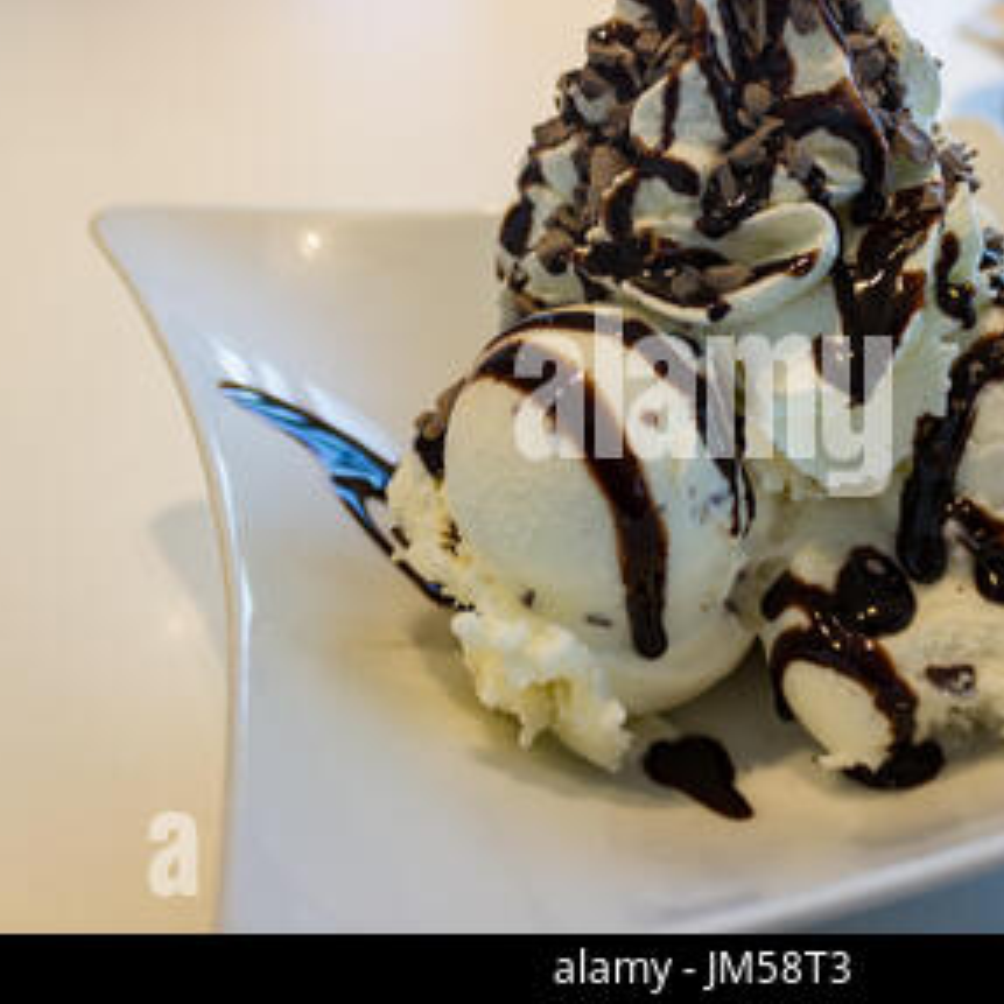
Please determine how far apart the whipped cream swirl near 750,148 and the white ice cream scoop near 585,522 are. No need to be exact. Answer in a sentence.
I'd say 0.06 metres.
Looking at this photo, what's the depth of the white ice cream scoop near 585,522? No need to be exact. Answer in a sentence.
It's about 0.26 metres away.
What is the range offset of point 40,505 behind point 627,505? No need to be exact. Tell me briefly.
0.08 metres more distance.
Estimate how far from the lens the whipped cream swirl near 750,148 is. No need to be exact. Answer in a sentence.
The whipped cream swirl near 750,148 sits about 0.28 metres away.
